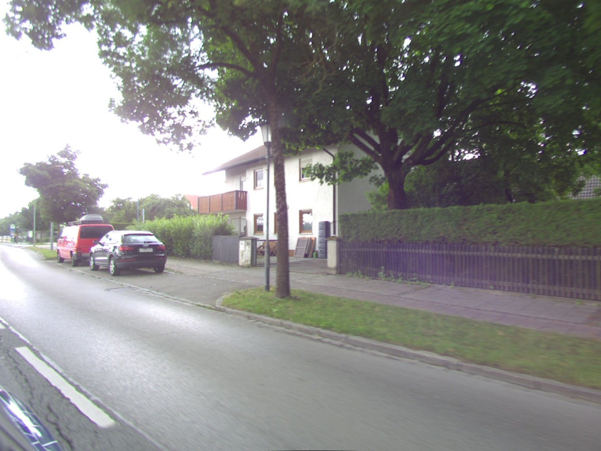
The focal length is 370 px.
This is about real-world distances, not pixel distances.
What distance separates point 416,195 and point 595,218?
8501 millimetres

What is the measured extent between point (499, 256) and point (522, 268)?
534 mm

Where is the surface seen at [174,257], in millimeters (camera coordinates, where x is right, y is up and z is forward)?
(-7265, -1785, 21944)

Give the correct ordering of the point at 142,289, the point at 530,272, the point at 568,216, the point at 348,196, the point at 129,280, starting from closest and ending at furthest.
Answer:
the point at 568,216 → the point at 530,272 → the point at 142,289 → the point at 129,280 → the point at 348,196

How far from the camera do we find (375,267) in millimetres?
11219

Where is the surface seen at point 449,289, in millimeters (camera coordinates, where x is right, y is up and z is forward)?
(3685, -1540, 9145)

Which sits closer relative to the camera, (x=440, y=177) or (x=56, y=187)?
(x=440, y=177)

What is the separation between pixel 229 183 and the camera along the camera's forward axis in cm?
2743

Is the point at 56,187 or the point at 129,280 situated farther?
the point at 56,187

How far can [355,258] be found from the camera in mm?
11655

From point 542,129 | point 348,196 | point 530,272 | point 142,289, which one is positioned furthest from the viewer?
point 348,196

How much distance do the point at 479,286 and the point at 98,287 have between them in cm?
1037

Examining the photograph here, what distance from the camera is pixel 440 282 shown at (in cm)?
945

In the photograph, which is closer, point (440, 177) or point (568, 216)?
point (568, 216)

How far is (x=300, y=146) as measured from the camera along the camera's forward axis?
35.1 ft

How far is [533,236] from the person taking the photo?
25.9 feet

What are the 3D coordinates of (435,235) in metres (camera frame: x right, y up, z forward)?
(3.51, -0.26, 9.61)

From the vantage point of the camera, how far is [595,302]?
7.00 meters

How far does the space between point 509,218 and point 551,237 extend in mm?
949

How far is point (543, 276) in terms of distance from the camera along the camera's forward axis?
7.80 m

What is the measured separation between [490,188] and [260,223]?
14329 mm

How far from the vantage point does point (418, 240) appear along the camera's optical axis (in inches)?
393

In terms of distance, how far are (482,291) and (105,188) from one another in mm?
23469
